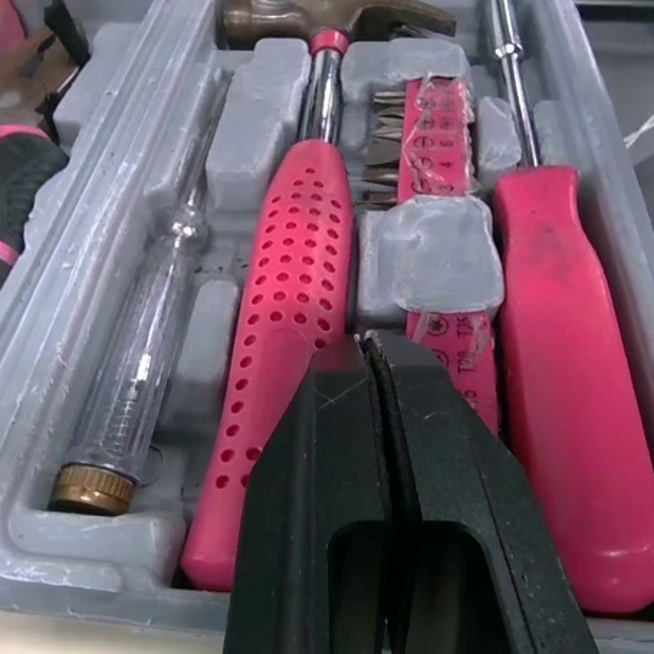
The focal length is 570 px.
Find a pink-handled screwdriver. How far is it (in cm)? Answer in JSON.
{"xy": [567, 338], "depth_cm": 9.9}
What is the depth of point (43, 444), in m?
0.091
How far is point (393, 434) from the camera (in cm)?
6.6
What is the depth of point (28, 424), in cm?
9.2
